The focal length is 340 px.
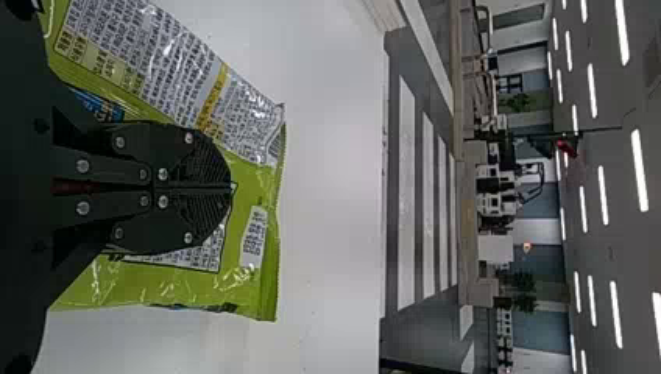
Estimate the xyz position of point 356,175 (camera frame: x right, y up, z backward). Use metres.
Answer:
(0.029, 0.015, -0.492)

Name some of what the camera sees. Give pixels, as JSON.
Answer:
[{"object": "crimped end seal", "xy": [275, 234]}]

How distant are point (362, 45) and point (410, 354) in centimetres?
332.5

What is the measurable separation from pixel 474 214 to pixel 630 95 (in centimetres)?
320.1

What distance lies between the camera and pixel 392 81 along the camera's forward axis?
312.9 cm

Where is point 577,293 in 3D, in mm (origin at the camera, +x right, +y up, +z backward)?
(7429, -3333, -10313)

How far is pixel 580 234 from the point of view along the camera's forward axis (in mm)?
9529

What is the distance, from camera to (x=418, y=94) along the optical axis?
13.154ft

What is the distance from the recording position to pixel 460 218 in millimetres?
6485

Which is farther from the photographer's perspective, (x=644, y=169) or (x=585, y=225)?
(x=585, y=225)

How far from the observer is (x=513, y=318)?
43.389ft

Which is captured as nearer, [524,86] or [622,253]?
[622,253]

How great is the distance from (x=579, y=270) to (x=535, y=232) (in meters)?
3.248

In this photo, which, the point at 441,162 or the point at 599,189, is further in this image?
the point at 599,189

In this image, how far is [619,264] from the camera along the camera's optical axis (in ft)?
20.701

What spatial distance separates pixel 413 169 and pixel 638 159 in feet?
12.838

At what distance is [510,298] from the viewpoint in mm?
13314

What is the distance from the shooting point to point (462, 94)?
651.8 cm
